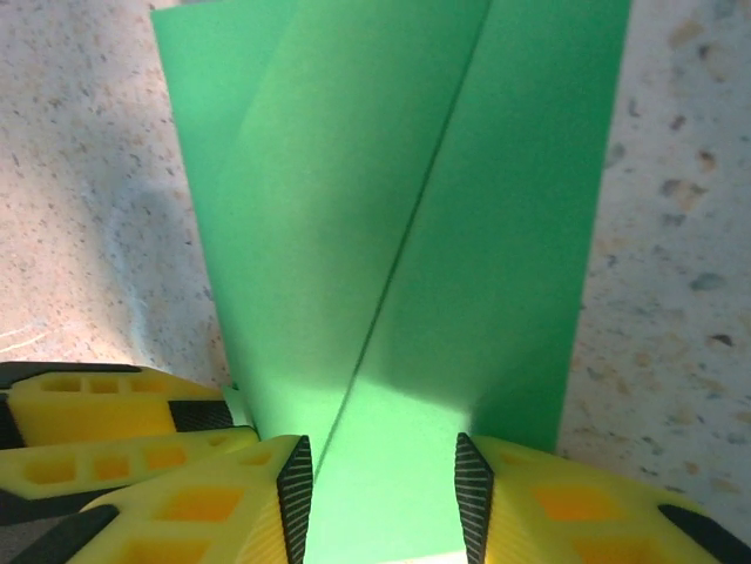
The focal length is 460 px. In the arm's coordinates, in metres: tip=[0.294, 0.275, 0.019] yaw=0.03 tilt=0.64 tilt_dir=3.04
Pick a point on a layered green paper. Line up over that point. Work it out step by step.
Layered green paper: pixel (392, 158)
Where the gripper would land: (415, 426)
Gap right in the image ≈ -0.005 m
Gap up in the image ≈ 0.057 m
Image right, in the arm's axes = (cos(yaw), sin(yaw)) = (cos(0.03), sin(0.03)) = (1.000, 0.030)
Image up, in the arm's axes = (-sin(yaw), cos(yaw)) = (-0.030, 1.000)
Move = gap right × image right + gap up × image up = -0.005 × (1.000, 0.030) + 0.057 × (-0.030, 1.000) = (-0.007, 0.057) m
New position = tip + move = (0.294, 0.275) + (-0.007, 0.057) = (0.287, 0.332) m
Length of the move = √((-0.007)² + 0.057²) = 0.057 m
Lined up already (within 0.02 m)? 0.057 ≥ 0.02, so no
